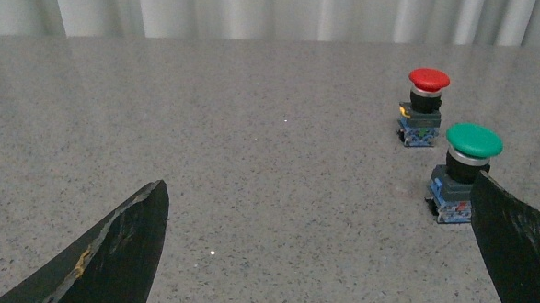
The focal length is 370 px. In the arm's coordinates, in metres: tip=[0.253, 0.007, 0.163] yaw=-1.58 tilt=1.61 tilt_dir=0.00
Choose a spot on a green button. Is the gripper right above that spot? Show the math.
Green button: at (474, 141)
Going straight down, the gripper lands: below the image
Gap right in the image ≈ 0.131 m
Gap up in the image ≈ 0.140 m
Image right, in the arm's axes = (cos(yaw), sin(yaw)) = (cos(-1.58), sin(-1.58)) = (-0.009, -1.000)
Image up, in the arm's axes = (-sin(yaw), cos(yaw)) = (1.000, -0.009)
Move = gap right · image right + gap up · image up = 0.131 · (-0.009, -1.000) + 0.140 · (1.000, -0.009) = (0.139, -0.132) m
New position = tip + move = (0.253, 0.007) + (0.139, -0.132) = (0.392, -0.125) m
Distance to move = √(0.139² + (-0.132)²) = 0.192 m
Lined up (within 0.02 m)? 0.192 ≥ 0.02, so no
